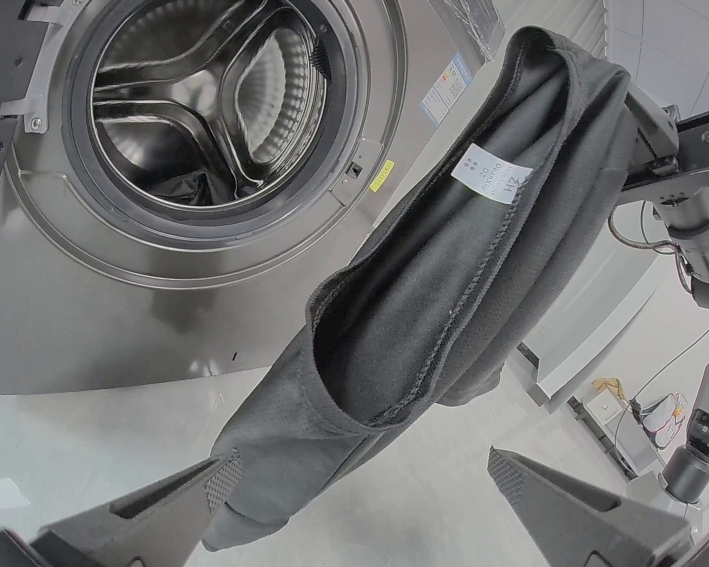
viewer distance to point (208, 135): 45 centimetres
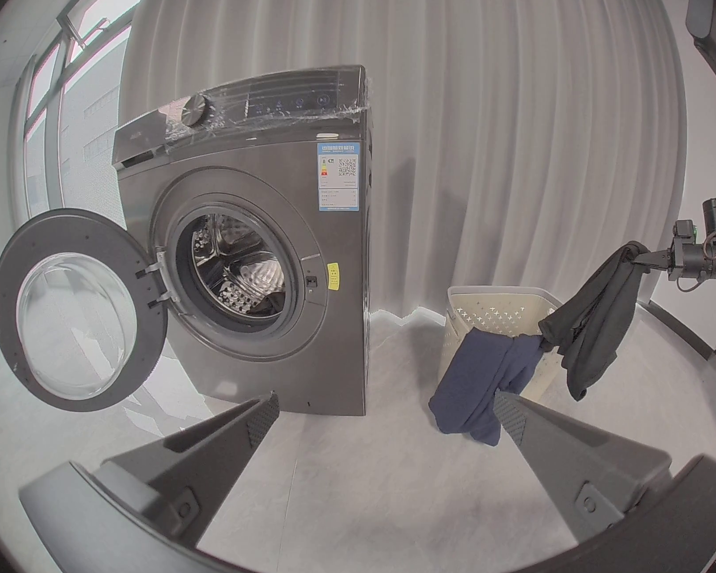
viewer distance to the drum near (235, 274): 80 centimetres
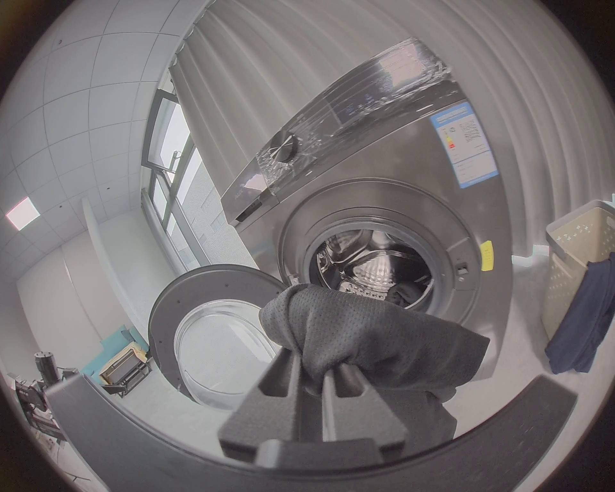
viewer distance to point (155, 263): 262 centimetres
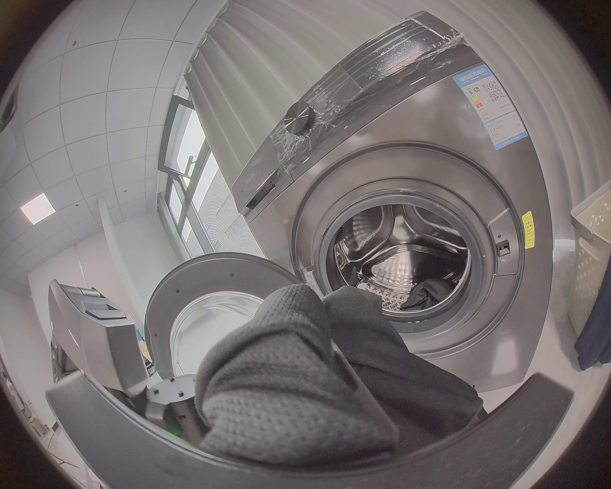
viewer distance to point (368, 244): 59 centimetres
